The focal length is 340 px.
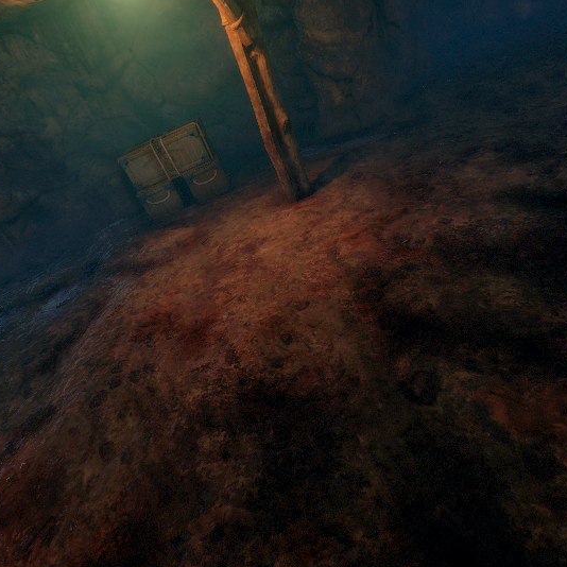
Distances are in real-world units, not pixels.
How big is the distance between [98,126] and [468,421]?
12886 millimetres

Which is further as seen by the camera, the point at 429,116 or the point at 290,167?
the point at 429,116

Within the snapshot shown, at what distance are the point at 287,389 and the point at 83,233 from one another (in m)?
9.97

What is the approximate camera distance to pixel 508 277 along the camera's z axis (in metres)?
3.16

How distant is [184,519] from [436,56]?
1605 centimetres

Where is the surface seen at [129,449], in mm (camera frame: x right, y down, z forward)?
(-1346, 1446, 2902)

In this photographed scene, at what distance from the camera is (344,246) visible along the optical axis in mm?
4506

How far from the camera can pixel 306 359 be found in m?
3.15

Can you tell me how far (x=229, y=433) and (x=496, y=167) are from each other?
4751 mm

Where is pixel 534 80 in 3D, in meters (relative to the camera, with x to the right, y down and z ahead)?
(5.03, -4.07, 7.00)

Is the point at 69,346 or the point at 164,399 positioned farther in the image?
the point at 69,346

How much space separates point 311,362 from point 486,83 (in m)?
7.92

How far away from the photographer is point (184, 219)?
319 inches

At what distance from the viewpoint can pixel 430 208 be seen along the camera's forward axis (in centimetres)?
455

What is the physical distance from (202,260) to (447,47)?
45.3ft

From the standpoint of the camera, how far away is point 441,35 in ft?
45.5

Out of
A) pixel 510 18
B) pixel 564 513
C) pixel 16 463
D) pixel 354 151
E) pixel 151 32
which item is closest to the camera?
pixel 564 513

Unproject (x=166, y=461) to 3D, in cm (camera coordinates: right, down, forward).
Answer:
(-95, 144, 271)

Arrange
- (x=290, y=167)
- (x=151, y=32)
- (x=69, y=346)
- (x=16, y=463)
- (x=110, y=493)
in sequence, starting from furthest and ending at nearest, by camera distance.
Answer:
(x=151, y=32)
(x=290, y=167)
(x=69, y=346)
(x=16, y=463)
(x=110, y=493)

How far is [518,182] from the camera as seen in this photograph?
430cm

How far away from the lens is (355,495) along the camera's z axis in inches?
82.2

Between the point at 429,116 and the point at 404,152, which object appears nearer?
the point at 404,152

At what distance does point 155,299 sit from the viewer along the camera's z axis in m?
4.98
